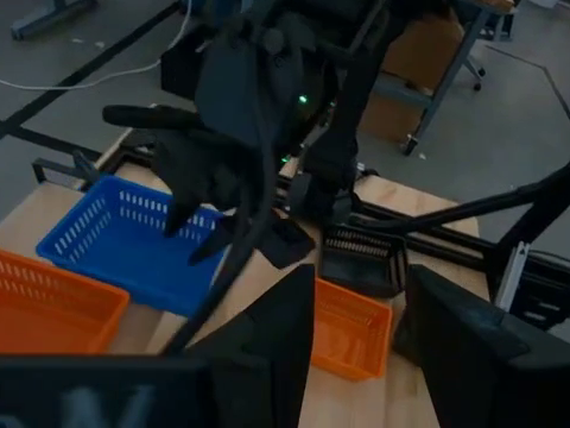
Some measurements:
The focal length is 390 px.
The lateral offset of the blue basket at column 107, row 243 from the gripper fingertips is 25.7 centimeters left.
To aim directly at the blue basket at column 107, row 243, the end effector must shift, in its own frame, down.
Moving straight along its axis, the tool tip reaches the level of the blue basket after 28.9 centimeters.
